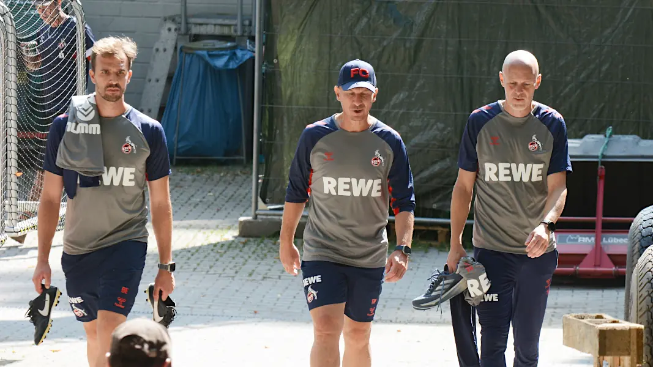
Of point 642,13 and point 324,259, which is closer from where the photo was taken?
point 324,259

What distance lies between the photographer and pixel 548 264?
1016 cm

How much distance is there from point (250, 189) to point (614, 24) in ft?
33.5

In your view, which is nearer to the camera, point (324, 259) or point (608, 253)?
point (324, 259)

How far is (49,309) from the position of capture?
9875mm

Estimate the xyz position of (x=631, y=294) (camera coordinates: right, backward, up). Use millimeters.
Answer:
(1886, -11219, -687)

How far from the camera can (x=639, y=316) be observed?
10.2 meters

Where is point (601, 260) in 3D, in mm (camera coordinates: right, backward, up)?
(2779, -18297, -775)

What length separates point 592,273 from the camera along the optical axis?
59.8 ft

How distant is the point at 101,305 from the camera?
961 cm

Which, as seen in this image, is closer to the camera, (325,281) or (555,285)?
(325,281)

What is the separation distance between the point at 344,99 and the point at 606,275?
872 cm

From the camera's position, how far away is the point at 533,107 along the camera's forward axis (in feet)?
33.8

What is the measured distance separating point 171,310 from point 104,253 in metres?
0.51

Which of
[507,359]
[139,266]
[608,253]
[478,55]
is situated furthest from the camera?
[478,55]

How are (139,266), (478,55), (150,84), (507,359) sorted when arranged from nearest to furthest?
(139,266) < (507,359) < (478,55) < (150,84)

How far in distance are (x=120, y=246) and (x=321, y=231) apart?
117cm

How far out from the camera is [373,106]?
73.3ft

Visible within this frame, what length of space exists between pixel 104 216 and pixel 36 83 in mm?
17254

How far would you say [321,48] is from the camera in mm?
22406

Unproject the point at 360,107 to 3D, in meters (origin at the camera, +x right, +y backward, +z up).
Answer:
(0.19, -9.96, 0.42)

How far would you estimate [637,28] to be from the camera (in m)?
21.5

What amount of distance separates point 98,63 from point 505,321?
108 inches
